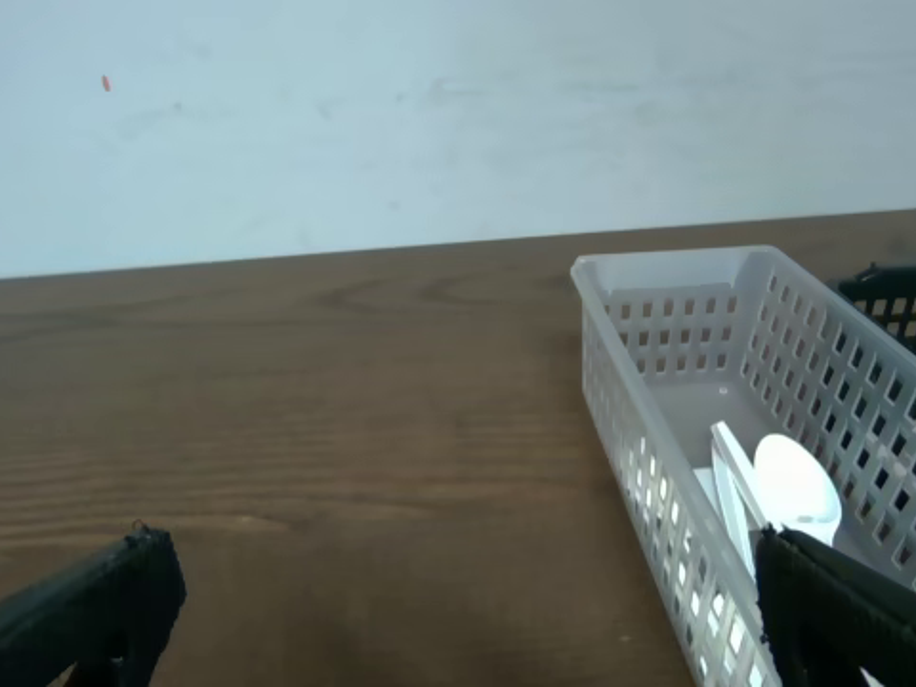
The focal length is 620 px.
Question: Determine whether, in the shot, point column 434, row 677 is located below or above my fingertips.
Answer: Below.

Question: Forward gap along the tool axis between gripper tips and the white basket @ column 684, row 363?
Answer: 11.3 inches.

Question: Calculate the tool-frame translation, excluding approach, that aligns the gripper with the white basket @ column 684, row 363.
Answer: 5.8 inches right and 4.6 inches down.

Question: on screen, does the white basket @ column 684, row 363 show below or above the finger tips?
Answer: Above.

